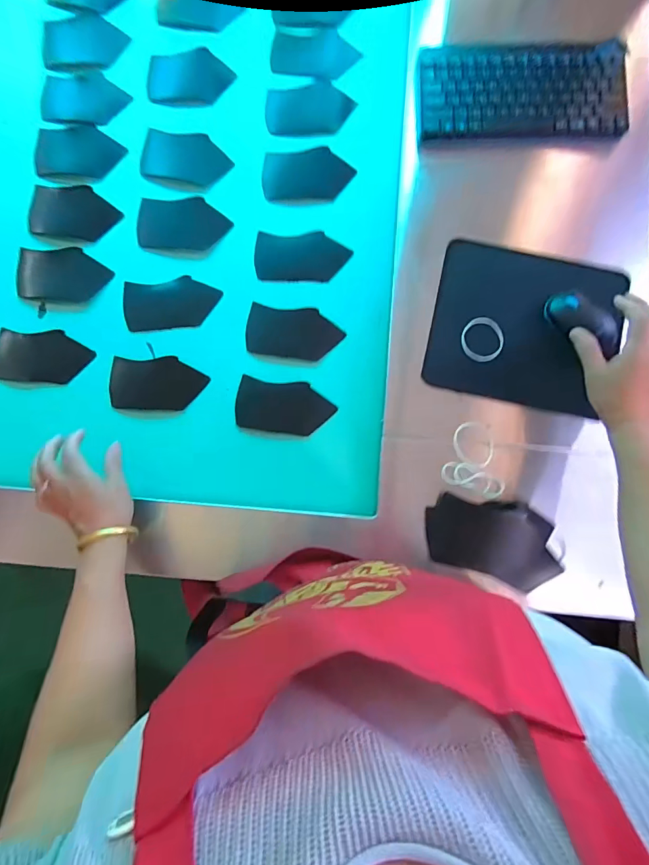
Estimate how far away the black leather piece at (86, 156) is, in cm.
61.0
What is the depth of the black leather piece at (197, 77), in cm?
62.1
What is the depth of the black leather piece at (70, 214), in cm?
59.6
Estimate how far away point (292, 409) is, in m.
0.56
